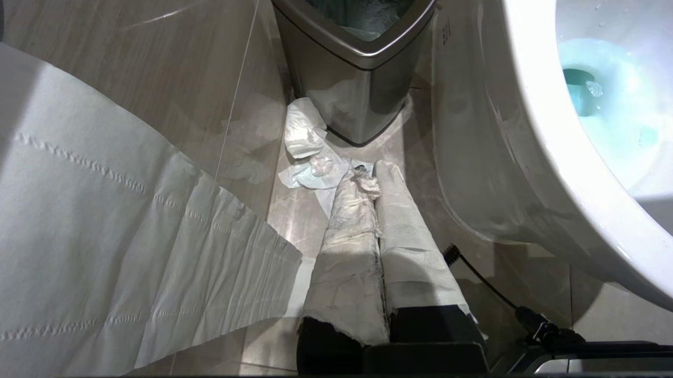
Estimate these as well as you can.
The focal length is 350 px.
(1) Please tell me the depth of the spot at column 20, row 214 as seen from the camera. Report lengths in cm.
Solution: About 10.3 cm.
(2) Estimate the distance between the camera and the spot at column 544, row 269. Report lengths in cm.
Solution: 73.2 cm, roughly.
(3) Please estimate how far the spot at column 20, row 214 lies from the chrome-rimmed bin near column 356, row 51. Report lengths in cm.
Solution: Close to 45.4 cm.
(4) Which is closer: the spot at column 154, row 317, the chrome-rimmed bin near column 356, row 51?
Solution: Should be the spot at column 154, row 317.
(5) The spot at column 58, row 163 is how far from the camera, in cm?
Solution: Estimated at 11.1 cm.
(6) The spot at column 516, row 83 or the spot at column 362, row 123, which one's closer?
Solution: Looks like the spot at column 516, row 83.
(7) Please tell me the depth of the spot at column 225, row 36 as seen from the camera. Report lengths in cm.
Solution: Looks like 44.9 cm.
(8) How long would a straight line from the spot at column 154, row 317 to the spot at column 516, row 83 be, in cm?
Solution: Around 34.8 cm.
